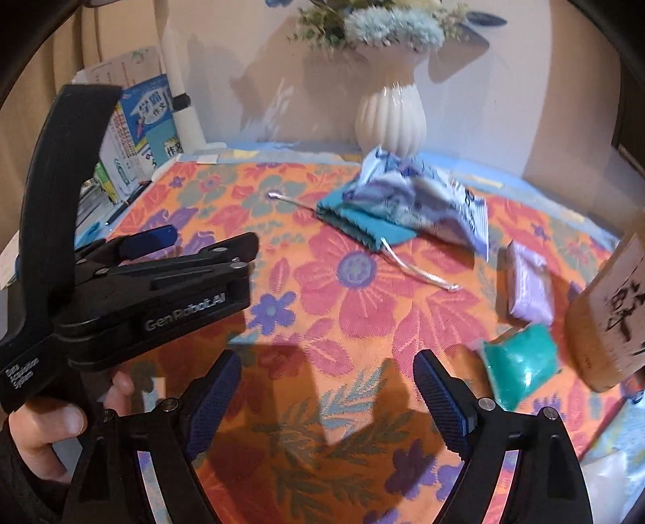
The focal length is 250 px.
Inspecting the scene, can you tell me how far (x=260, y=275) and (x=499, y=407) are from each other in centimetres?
17.4

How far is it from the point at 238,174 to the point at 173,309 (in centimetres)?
27.8

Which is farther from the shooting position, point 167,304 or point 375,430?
point 375,430

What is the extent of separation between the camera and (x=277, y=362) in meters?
0.144

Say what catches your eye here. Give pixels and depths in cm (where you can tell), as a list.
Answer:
- teal soft pack (520, 363): 10.2 cm
- pouch (363, 226): 18.7 cm
- lilac soft pack (528, 282): 14.1 cm
- brown paper bag (605, 315)

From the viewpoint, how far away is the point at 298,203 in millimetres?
244

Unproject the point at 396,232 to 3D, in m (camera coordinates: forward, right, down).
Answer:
(0.193, 0.057, -0.043)

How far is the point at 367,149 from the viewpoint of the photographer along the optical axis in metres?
0.279

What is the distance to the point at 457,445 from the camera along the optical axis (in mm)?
62

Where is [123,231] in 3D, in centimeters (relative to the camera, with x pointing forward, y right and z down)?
(24.8, -27.3, -7.3)

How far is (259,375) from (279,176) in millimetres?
233

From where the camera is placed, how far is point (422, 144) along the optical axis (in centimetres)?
26.3

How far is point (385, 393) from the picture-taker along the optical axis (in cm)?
12.8

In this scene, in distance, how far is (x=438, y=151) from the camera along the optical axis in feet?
1.107

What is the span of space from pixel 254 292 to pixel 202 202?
169 millimetres

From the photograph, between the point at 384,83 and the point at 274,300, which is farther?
the point at 384,83

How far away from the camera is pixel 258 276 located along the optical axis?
187 mm

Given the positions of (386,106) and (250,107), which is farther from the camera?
(250,107)
